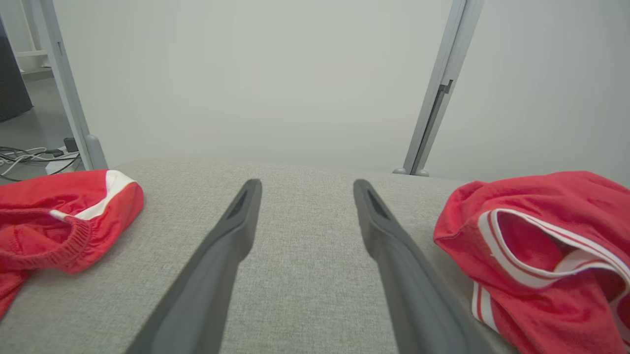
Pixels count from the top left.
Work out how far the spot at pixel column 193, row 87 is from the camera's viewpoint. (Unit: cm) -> ~64.4 cm
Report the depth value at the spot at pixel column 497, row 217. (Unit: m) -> ~0.170 m
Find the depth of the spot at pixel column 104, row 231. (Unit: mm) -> ~214 mm
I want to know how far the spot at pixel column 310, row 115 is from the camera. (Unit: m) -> ~0.665 m
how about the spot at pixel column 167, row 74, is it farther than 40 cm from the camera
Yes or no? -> yes
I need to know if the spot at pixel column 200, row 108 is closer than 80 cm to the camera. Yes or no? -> yes
